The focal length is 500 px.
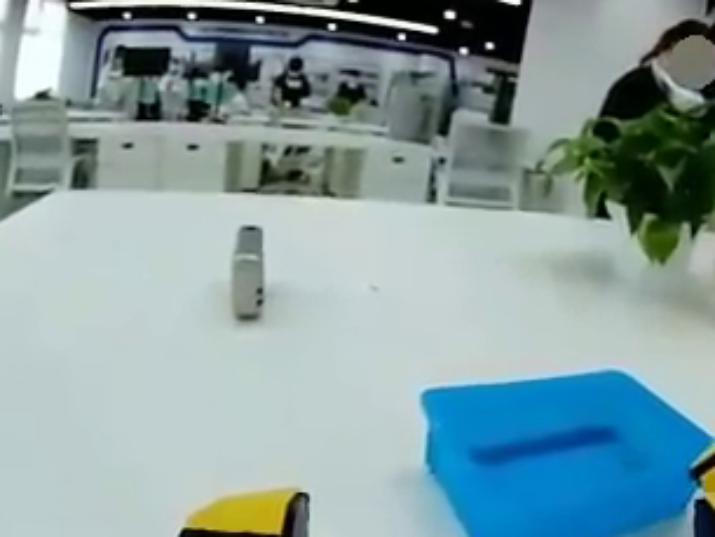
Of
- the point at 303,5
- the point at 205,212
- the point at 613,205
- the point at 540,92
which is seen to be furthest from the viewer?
the point at 303,5

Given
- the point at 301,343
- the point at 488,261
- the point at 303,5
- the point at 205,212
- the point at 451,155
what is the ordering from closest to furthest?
the point at 301,343 < the point at 488,261 < the point at 205,212 < the point at 451,155 < the point at 303,5

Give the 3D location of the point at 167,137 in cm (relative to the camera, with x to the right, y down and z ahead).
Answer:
(-106.5, -67.5, 248.6)

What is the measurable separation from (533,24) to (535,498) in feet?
12.96

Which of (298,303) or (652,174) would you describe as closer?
(298,303)

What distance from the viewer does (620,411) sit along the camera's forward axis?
32.4 cm

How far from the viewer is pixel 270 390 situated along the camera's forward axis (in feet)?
1.27

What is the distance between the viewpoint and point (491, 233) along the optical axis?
0.96 m

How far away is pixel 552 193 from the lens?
104.12 inches

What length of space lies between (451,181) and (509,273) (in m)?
2.15

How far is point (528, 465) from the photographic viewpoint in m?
0.30

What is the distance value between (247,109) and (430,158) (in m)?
3.19

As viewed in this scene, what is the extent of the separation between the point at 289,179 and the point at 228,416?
4.51 metres

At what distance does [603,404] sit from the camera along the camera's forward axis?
1.082ft

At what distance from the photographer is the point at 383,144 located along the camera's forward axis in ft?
9.02

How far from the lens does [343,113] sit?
5200 mm

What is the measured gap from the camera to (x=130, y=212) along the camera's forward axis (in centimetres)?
87.5

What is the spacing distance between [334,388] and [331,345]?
0.242 ft

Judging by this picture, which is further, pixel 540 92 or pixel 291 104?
pixel 291 104

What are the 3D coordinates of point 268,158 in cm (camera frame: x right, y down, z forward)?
(-88.2, -101.7, 459.5)

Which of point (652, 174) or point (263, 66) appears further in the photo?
point (263, 66)

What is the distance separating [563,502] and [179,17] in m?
6.25

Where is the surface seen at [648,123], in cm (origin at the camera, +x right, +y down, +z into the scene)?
(43.9, -23.2, 64.6)
